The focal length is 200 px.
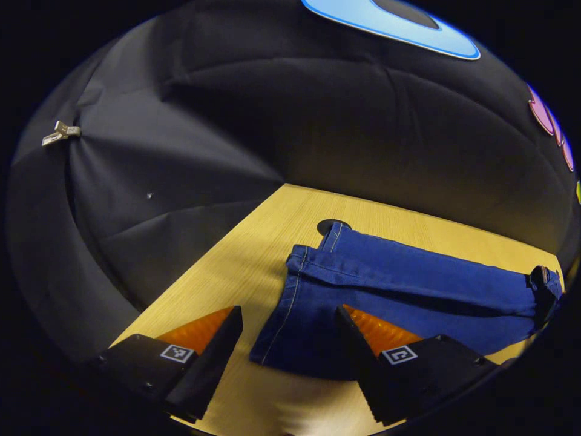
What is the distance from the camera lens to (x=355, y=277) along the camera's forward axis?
0.740ft

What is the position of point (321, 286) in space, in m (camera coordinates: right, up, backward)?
(0.038, -0.095, -0.221)

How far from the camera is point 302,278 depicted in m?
0.23

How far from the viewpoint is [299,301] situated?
0.20 metres

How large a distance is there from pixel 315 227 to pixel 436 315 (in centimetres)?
24.5

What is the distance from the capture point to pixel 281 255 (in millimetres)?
271

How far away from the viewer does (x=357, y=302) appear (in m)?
0.20

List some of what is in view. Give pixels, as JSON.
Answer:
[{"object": "cuffs", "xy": [301, 260]}]

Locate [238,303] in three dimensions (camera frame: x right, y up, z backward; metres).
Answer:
(-0.061, -0.115, -0.203)

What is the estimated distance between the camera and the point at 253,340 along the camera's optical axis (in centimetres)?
16.1

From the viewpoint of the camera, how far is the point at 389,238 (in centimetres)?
30.4

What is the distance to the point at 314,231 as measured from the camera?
1.035 ft
